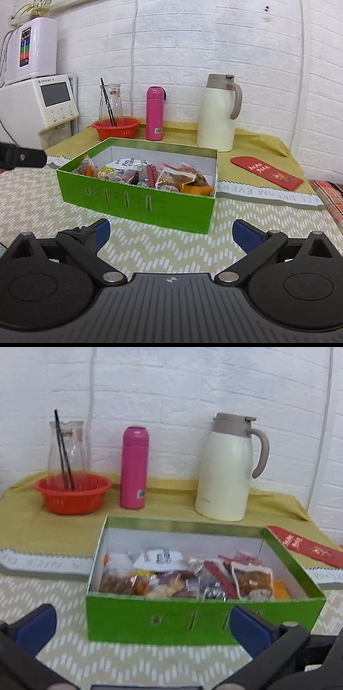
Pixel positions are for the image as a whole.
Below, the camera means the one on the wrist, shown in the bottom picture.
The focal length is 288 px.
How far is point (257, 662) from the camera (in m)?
0.071
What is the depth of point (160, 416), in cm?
68.9
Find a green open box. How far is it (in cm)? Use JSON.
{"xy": [199, 622], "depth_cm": 29.1}
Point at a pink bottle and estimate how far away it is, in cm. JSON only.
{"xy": [134, 468], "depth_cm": 65.8}
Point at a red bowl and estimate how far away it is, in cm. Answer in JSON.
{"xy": [72, 494], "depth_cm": 57.7}
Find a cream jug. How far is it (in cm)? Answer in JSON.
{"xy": [231, 466], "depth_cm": 62.9}
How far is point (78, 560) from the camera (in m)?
0.454
